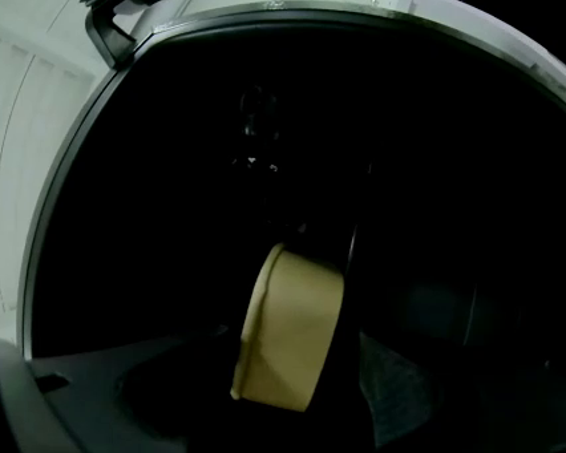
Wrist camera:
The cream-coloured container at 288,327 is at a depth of 0.093m.
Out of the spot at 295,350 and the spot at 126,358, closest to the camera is the spot at 126,358.
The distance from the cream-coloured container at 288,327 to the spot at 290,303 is 0.012m.
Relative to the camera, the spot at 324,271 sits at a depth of 0.104m.
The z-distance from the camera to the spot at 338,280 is 0.102m.
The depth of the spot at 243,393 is 0.088m.
